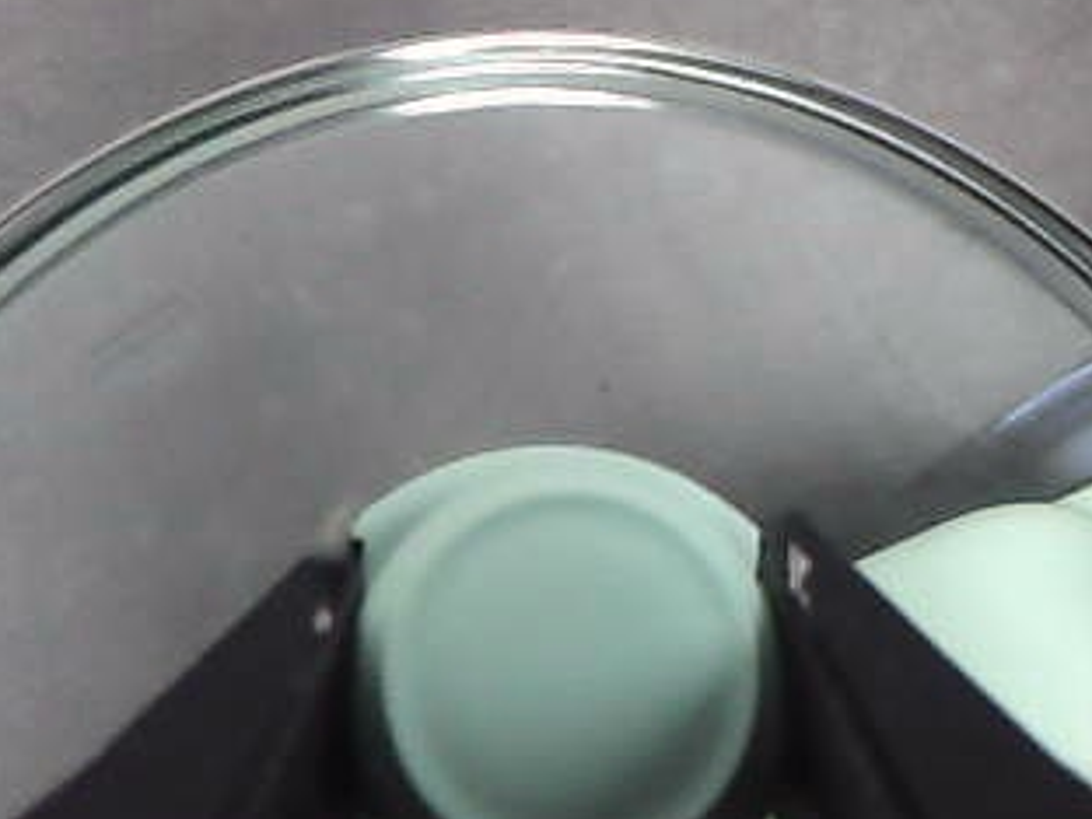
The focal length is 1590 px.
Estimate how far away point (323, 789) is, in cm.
10.2
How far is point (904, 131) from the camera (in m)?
0.177
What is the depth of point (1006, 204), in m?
0.174
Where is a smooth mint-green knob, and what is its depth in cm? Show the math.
Position in the image: (565, 642)
Opposite edges: (362, 686), (768, 686)
Apparent size = 768 - 362 = 406 px
Actual size ≈ 2.7 cm
Distance from the camera = focal length * actual size / apparent size = 1590 * 2.7 / 406 = 10.6 cm
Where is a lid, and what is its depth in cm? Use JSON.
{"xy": [99, 495], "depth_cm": 15.6}
